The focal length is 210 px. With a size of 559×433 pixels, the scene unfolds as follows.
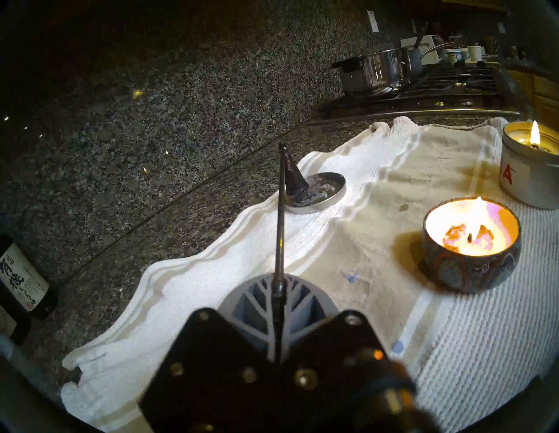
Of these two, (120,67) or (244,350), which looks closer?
(244,350)

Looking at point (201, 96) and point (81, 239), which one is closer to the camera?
point (81, 239)

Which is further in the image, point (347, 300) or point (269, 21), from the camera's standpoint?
point (269, 21)

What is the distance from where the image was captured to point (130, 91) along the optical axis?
357mm

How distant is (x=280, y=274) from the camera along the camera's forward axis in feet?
0.39

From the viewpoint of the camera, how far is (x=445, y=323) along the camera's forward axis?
0.10 m

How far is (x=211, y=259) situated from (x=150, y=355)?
0.11m

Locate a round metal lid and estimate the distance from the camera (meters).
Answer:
(320, 190), 0.253 meters

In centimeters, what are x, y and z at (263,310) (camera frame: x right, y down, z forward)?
(-0.7, 3.9, 8.8)

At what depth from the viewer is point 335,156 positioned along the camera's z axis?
318mm

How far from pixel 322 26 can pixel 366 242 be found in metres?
0.85

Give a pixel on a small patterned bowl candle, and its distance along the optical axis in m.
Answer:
[472,245], 0.100 m

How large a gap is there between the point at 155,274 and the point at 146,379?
0.10 metres

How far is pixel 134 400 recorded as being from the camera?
114 millimetres

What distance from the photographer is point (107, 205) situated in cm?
37.5

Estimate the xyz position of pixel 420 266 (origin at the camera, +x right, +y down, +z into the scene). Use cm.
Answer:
(9.7, 3.3, 13.6)

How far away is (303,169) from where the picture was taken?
315mm

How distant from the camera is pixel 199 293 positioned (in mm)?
184

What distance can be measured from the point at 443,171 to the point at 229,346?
0.27 m
